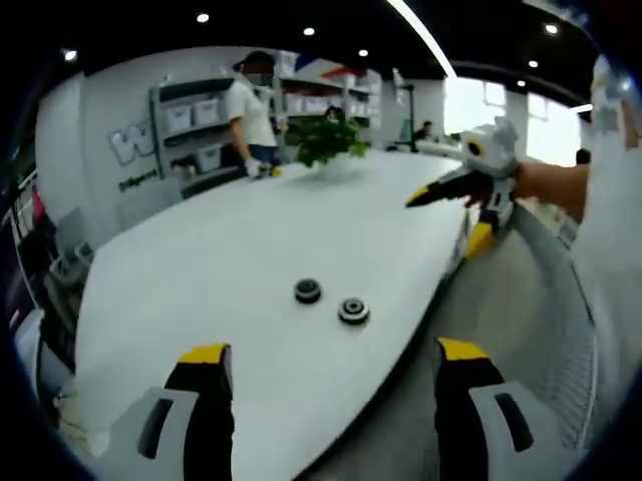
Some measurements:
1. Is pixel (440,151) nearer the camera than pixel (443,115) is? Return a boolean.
true
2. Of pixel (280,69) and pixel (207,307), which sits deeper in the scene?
pixel (280,69)
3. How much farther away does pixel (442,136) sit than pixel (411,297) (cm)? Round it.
315
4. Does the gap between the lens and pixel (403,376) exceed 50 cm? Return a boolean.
false
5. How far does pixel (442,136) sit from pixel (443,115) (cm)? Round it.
81
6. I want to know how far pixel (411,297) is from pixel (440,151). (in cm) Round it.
344
